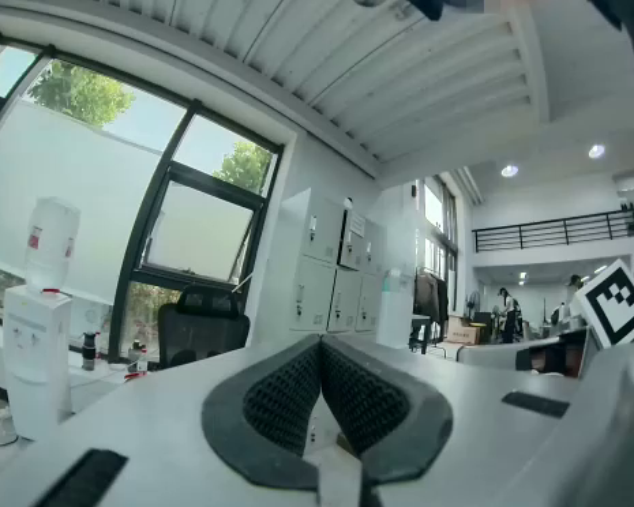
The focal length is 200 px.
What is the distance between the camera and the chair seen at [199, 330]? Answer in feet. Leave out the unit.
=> 3
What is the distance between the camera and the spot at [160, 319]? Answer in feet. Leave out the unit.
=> 3
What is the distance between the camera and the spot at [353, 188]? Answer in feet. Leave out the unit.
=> 7
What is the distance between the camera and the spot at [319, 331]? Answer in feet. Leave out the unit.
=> 4
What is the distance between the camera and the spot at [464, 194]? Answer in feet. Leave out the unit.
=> 19
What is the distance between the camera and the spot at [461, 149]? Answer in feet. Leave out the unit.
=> 6
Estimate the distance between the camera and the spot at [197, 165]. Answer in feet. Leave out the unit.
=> 5
